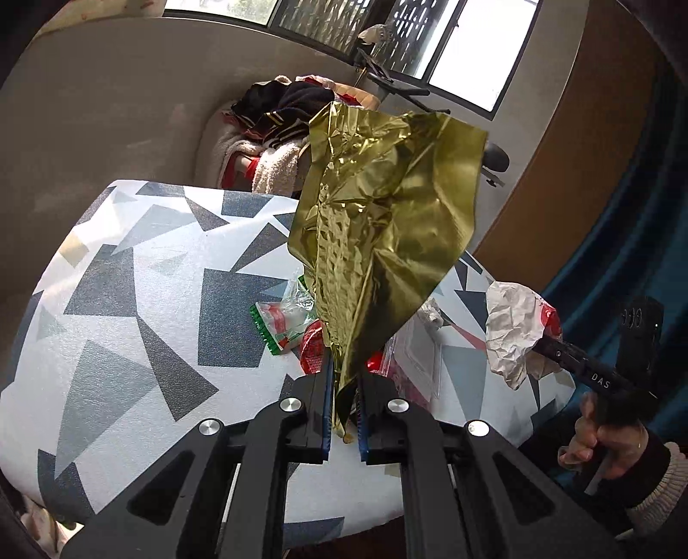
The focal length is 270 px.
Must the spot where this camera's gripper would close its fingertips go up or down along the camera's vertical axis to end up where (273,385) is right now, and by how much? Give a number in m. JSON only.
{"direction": "down", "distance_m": 0.064}

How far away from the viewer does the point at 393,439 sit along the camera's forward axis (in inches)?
2.60

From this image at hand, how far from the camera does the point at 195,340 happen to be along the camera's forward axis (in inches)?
9.66

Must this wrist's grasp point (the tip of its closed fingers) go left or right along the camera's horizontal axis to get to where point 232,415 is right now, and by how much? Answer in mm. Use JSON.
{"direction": "left", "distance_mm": 99}

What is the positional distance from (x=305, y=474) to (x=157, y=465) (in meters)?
0.19

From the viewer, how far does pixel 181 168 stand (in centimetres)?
94.7

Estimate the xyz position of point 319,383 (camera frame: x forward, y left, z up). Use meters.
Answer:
(0.090, 0.008, -0.035)

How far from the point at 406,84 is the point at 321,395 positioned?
171.3cm

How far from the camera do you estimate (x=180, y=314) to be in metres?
0.26

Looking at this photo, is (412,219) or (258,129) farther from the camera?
(258,129)

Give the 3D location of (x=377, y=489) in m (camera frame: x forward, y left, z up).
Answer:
(0.193, -0.033, -0.190)

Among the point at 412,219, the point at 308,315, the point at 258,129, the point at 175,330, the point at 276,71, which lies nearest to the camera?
the point at 412,219

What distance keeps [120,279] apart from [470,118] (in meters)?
1.55

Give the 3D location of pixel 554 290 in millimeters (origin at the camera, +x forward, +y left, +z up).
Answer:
(652, -682, -14)

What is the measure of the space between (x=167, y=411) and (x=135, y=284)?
171mm

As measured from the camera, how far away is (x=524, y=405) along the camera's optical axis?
326mm

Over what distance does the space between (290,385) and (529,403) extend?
39.1 cm

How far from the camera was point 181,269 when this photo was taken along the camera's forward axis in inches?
12.03

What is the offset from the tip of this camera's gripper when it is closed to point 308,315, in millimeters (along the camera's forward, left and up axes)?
(174, 38, 1)

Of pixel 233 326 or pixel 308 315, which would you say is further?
pixel 308 315

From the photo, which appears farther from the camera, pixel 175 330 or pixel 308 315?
pixel 308 315

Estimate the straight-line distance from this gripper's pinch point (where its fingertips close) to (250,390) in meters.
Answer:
0.15

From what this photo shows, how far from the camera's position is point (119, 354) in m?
0.19

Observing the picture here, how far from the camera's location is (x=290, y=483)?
0.581 feet

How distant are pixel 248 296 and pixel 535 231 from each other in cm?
83.0

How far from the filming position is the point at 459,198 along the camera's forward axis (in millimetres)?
55

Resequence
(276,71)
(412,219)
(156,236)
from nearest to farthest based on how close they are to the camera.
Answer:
(412,219)
(156,236)
(276,71)
